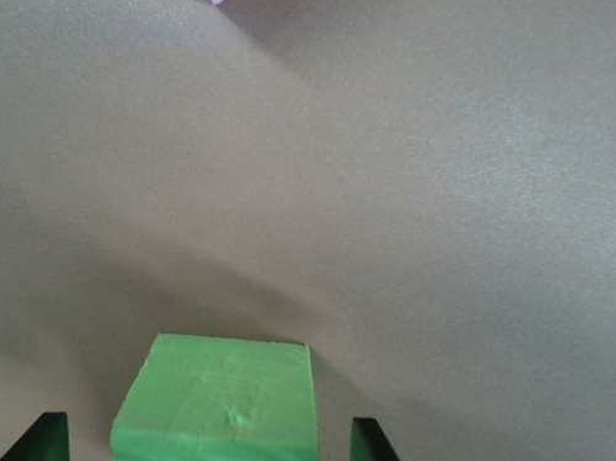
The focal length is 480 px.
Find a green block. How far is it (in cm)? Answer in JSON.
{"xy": [213, 439], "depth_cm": 13.3}
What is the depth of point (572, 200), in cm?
16.5
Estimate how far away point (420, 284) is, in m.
0.18
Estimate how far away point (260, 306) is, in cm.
18.5
